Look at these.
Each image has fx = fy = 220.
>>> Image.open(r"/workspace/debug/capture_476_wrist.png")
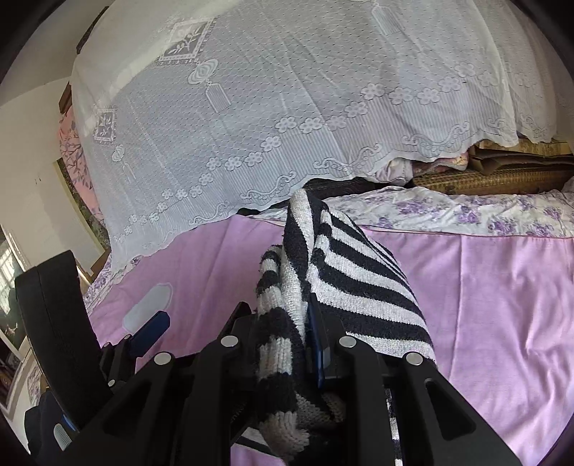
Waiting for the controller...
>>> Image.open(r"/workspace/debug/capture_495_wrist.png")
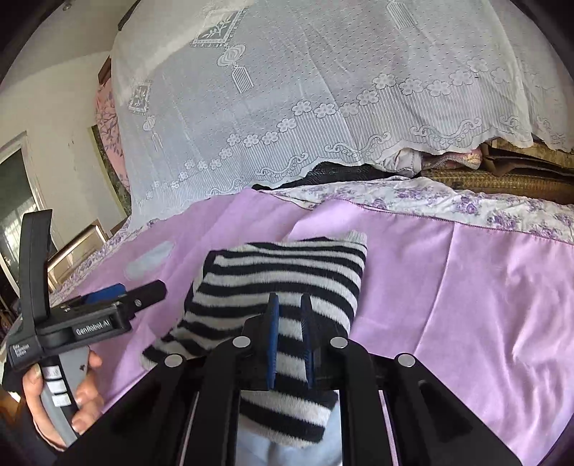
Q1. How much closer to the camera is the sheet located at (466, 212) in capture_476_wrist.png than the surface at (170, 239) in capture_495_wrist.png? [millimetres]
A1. 258 millimeters

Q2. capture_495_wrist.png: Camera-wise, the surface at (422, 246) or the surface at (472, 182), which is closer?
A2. the surface at (422, 246)

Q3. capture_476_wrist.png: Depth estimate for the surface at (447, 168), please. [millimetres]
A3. approx. 419 millimeters

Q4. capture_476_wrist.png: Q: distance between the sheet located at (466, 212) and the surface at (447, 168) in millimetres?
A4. approx. 207 millimeters

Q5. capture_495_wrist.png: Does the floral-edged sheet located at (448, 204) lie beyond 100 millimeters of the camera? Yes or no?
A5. yes

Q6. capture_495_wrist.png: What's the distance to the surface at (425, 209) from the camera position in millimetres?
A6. approx. 300 millimeters

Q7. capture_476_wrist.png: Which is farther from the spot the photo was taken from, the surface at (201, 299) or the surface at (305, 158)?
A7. the surface at (305, 158)

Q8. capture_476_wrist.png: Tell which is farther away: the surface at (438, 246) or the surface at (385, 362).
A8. the surface at (438, 246)

